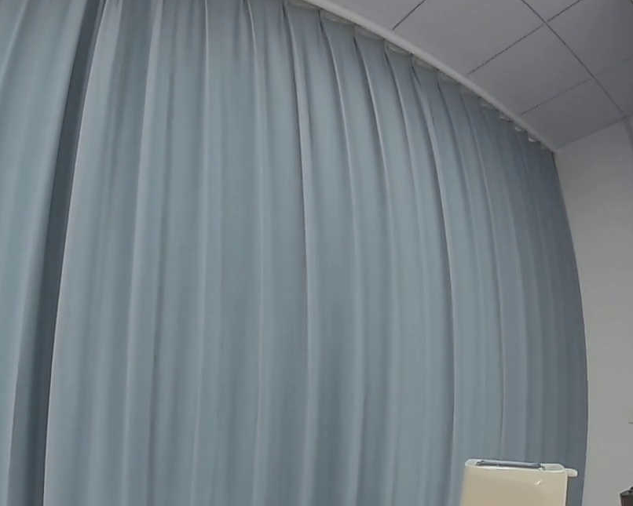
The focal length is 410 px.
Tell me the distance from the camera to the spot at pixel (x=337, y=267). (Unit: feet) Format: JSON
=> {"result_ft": 5.1}
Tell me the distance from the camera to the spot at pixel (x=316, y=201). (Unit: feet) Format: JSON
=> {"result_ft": 5.2}
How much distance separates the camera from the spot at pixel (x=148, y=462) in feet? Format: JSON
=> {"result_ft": 3.2}
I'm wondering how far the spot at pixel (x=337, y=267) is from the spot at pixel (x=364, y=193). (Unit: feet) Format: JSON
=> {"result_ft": 1.2}
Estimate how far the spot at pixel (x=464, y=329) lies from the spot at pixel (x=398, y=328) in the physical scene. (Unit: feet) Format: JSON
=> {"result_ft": 1.4}
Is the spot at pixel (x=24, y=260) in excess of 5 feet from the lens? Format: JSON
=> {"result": false}
